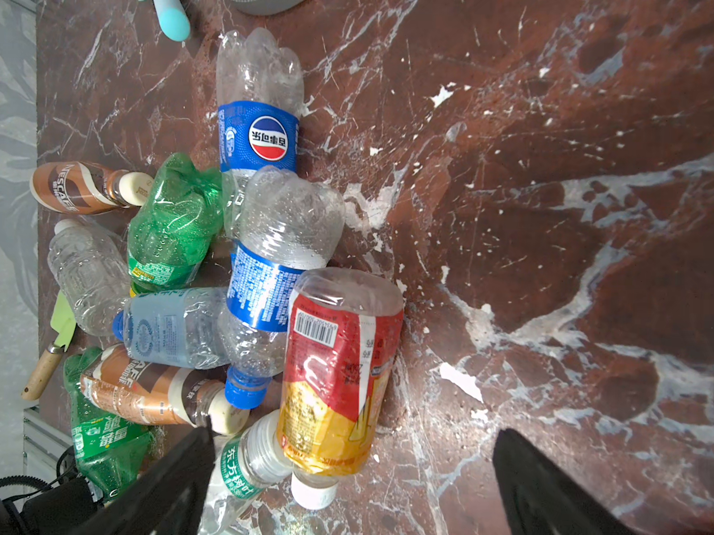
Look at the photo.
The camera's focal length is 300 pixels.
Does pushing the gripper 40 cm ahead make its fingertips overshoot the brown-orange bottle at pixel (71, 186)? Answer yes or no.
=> yes
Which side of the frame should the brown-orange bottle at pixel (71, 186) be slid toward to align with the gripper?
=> right
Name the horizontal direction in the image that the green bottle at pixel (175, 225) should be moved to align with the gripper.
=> right
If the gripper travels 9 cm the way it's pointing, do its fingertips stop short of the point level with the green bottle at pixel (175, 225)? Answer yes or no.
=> yes
